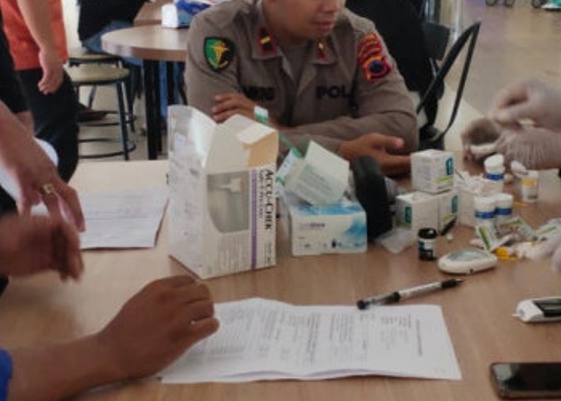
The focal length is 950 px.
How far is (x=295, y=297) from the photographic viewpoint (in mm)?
1366

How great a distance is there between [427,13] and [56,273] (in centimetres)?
545

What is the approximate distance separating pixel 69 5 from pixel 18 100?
9015 millimetres

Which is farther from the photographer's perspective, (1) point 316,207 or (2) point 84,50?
(2) point 84,50

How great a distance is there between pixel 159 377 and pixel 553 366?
463 mm

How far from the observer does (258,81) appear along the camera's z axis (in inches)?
86.7

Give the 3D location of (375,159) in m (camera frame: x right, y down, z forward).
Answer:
(0.18, -0.08, 1.75)

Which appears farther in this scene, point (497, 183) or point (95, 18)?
point (95, 18)

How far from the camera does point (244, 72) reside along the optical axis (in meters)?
2.20

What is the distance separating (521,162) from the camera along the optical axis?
1867 mm

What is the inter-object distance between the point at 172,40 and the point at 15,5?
2.13ft

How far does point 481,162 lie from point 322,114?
45 cm

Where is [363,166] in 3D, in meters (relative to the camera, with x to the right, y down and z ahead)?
(0.14, -0.06, 1.58)

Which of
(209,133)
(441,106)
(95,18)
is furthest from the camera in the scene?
(441,106)

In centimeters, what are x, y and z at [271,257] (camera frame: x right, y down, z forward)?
(-1, 9, 147)

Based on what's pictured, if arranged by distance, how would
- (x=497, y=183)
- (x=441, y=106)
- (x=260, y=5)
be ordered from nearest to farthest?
1. (x=497, y=183)
2. (x=260, y=5)
3. (x=441, y=106)

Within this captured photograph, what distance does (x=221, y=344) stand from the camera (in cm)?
122

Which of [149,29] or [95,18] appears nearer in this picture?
[149,29]

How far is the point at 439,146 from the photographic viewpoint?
295 centimetres

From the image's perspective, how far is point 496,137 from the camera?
6.51 feet

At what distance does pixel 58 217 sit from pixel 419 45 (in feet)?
6.91

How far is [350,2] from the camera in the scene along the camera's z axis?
3309 mm

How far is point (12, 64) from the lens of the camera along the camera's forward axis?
2.29 meters
